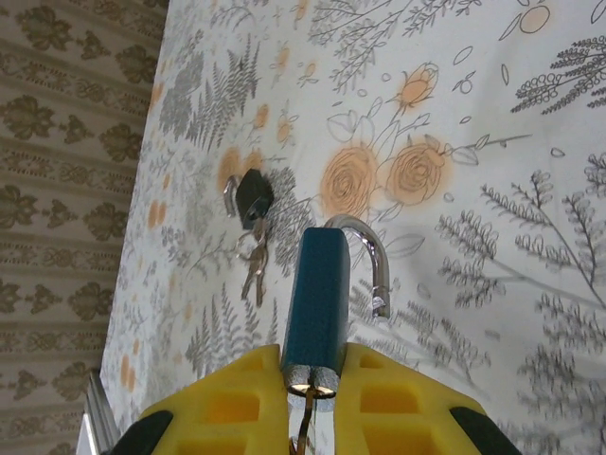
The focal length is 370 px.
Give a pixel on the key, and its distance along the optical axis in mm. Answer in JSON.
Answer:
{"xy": [253, 196], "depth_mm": 238}

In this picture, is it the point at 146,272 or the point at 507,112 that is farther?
the point at 146,272

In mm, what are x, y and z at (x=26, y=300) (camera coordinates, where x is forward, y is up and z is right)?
(589, -119, -450)

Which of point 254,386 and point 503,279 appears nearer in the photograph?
point 254,386

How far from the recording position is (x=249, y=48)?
31.1cm

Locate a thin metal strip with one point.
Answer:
(303,427)

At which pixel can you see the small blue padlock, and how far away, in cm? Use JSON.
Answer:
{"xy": [317, 285], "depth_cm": 8.3}

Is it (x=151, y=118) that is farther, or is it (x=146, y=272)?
(x=151, y=118)

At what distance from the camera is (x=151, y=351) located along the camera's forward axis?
0.396m

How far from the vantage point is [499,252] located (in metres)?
0.122

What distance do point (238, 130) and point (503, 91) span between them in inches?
8.53

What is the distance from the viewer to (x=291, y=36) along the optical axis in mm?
257

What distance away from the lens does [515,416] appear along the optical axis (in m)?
0.110

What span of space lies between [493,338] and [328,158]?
121mm

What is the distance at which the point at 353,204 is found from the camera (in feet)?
0.594

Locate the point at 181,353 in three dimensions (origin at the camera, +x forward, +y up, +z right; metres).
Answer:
(0.328, -0.112, -0.111)

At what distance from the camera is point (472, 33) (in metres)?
0.142

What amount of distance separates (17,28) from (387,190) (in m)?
0.674

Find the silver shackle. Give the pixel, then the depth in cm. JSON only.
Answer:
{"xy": [381, 269], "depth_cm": 13.6}

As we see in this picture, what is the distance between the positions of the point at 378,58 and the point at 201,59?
297mm

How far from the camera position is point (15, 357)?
0.587m
